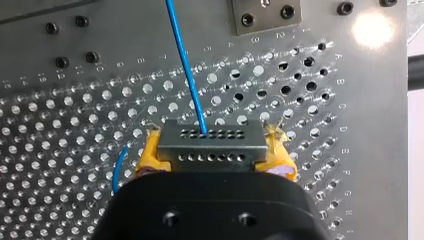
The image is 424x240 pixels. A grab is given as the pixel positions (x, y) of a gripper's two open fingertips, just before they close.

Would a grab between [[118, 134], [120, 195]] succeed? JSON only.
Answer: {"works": true}

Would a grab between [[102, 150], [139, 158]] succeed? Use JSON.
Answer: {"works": false, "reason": "slips"}

